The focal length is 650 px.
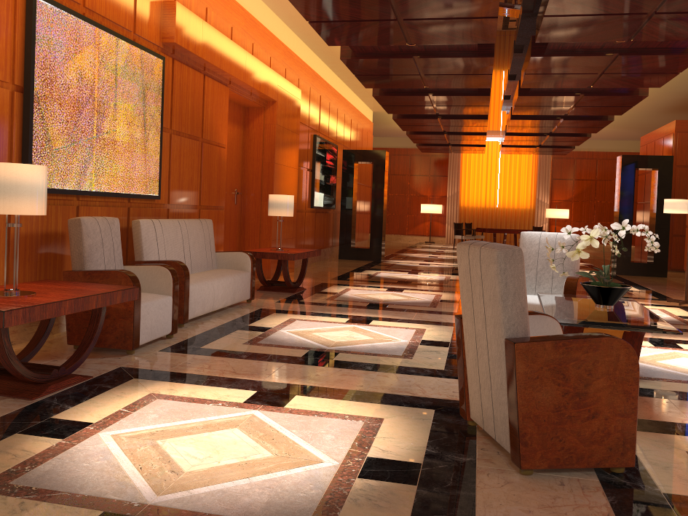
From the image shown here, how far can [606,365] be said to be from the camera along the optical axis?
274 cm

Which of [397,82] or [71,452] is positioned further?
[397,82]

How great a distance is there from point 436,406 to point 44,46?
3777 mm

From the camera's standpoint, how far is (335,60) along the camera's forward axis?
13081 mm

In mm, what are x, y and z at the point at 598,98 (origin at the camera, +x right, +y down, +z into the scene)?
(4528, -2842, 11437)

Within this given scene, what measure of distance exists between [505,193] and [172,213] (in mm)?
19850

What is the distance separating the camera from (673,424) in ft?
11.7

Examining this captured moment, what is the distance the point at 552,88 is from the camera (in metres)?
11.2

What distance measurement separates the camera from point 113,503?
2.34 meters

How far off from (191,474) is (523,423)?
1363 millimetres

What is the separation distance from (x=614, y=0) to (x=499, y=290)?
16.0ft

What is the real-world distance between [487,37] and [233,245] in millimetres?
4700

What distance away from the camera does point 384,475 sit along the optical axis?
8.87ft

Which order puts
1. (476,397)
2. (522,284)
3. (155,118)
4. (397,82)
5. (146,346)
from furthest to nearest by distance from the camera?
(397,82), (155,118), (146,346), (476,397), (522,284)

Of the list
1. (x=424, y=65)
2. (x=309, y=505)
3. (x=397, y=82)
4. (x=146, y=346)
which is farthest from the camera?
(x=397, y=82)

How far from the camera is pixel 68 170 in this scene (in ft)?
16.6

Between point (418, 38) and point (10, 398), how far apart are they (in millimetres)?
6276

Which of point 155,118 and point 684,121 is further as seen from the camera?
point 684,121

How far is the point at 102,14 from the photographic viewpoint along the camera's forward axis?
17.9 ft

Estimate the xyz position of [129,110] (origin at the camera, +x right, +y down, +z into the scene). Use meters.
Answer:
(-1.98, -1.36, 5.88)

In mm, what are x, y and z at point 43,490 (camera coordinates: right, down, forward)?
(-1114, 862, 2419)

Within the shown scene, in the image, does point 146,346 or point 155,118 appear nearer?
point 146,346

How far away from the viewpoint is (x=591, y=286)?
4411 mm
